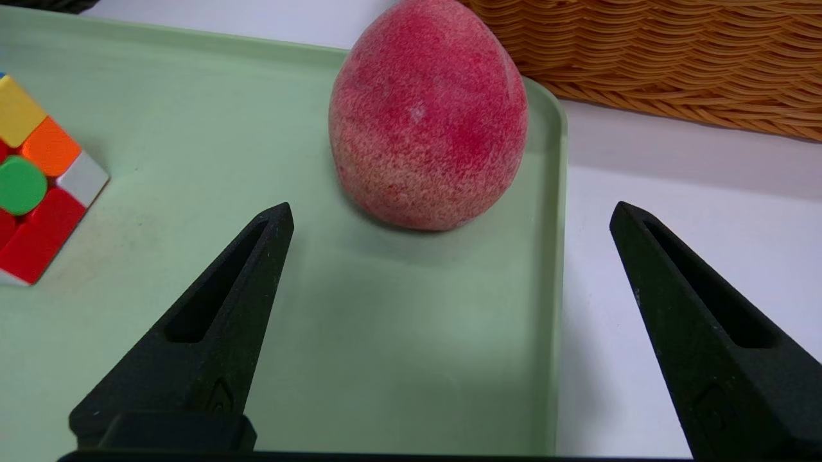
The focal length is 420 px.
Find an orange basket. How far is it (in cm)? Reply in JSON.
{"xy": [711, 61], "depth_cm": 17.0}
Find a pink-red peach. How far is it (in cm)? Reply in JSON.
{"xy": [429, 108], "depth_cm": 11.9}
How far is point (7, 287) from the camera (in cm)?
15.6
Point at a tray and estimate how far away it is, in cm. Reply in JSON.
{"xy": [406, 367], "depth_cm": 13.9}
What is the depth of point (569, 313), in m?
0.152
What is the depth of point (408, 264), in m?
0.161
